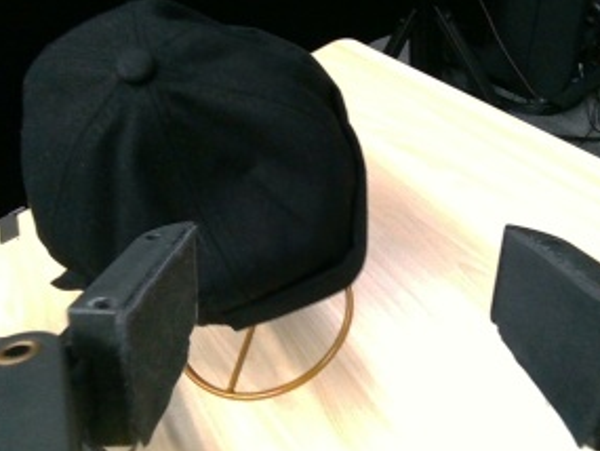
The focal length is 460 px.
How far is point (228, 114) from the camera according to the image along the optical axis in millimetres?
190

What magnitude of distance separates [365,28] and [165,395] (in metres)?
1.559

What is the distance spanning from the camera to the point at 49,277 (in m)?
0.475

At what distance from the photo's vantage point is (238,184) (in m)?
0.201

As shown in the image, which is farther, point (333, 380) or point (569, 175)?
point (569, 175)

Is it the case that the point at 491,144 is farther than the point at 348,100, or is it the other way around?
the point at 348,100

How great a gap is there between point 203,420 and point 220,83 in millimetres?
258

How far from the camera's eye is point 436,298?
364mm

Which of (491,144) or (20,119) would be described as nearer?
(491,144)

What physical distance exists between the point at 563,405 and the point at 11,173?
4.283 feet

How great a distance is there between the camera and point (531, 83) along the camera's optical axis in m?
1.358

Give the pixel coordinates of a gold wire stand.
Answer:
(297, 384)

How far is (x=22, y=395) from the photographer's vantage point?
54 millimetres

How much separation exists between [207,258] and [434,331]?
0.211 m

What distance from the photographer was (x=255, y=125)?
0.194 meters

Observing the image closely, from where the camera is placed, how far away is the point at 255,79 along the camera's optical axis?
7.71 inches

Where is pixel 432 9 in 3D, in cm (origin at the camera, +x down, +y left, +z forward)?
(-65.6, -40.3, 137.1)

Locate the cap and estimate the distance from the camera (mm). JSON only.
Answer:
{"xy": [192, 144], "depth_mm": 190}

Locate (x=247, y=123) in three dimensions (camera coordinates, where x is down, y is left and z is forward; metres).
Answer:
(-0.043, 0.022, 0.192)
